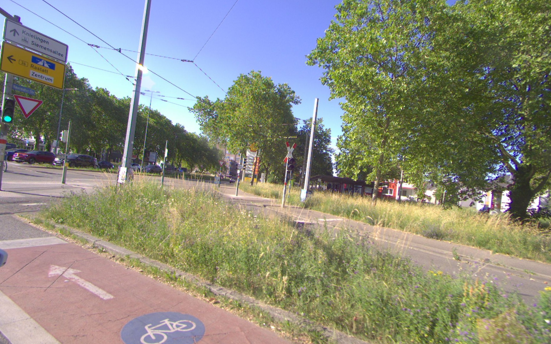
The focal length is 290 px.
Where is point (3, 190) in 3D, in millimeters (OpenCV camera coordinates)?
(-10044, 668, 10689)

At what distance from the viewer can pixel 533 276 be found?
7.22 m

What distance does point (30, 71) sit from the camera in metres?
10.7

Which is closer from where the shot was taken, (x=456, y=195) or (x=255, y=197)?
(x=456, y=195)

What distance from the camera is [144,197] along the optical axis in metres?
7.94

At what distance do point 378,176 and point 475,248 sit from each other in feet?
28.5

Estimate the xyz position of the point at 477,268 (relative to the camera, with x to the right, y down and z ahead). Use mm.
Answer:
(5495, 2534, 7724)

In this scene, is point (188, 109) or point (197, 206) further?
point (188, 109)

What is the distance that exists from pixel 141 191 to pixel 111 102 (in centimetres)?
6166

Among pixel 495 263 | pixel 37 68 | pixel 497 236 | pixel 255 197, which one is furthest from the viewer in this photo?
pixel 255 197

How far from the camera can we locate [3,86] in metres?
42.7

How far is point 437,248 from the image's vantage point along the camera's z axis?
9.52m

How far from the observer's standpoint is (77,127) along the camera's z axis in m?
51.5

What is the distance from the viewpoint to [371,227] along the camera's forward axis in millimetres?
12835

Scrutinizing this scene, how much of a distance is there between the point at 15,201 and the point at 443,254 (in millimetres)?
13835

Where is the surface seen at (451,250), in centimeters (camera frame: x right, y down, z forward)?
(583, 250, 940)

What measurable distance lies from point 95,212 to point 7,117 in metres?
61.4

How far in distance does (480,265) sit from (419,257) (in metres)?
1.74

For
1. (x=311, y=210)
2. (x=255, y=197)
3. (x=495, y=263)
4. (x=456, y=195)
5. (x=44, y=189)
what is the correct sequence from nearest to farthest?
(x=495, y=263) < (x=44, y=189) < (x=311, y=210) < (x=456, y=195) < (x=255, y=197)

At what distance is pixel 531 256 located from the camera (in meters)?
9.12

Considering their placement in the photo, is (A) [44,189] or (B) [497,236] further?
(A) [44,189]

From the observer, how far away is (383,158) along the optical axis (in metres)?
18.5

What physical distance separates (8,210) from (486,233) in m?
15.1
